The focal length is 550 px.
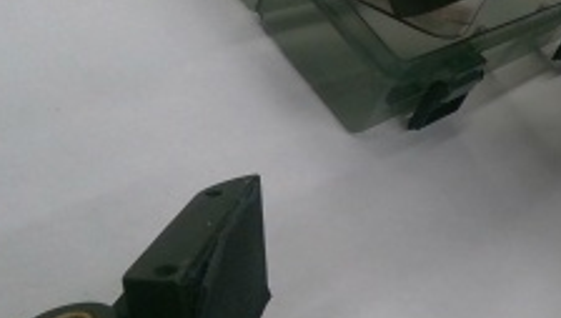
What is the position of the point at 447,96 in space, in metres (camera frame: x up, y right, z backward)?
(0.023, 0.062, -0.196)

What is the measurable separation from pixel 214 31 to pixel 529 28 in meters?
0.13

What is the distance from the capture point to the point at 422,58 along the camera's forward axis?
17.5cm

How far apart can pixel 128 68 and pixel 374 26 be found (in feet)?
0.27

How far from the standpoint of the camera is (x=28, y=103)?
177 mm

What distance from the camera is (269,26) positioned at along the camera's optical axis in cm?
21.9

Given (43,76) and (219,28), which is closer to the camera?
(43,76)

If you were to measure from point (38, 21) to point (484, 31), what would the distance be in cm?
15.1

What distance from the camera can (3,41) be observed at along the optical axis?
0.19 meters

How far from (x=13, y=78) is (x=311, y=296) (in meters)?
0.11

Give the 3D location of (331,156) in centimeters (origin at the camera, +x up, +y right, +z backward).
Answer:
(0.1, 1.9, -19.7)

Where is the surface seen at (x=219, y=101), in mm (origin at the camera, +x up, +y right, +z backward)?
(19, -20, -197)

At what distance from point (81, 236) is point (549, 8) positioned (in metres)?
0.20

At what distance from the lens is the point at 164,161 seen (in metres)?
0.18

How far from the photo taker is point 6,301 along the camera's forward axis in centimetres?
14.2

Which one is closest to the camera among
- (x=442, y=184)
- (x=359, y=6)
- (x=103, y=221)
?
(x=103, y=221)

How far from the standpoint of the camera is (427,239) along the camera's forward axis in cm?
18.7

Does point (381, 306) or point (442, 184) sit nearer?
point (381, 306)

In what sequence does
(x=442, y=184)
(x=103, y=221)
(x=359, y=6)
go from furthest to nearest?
(x=442, y=184)
(x=359, y=6)
(x=103, y=221)

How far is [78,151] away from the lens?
171 mm

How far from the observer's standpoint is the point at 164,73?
0.647ft

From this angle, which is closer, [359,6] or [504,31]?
[359,6]

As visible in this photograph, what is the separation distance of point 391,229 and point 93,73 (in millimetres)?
109
